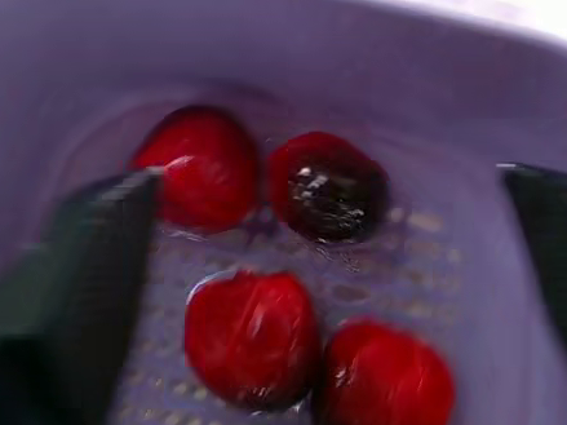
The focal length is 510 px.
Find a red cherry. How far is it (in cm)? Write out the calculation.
Position in the image: (252, 333)
Opposite edges: (184, 341), (319, 341)
Size in the image = 319 - 184 = 135 px
Physical size ≈ 3.3 cm
Depth = focal length × physical size / size in the image = 510 × 3.3 / 135 = 12.5 cm
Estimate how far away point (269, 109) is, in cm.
14.4
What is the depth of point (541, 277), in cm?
8.6
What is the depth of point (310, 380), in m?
0.12
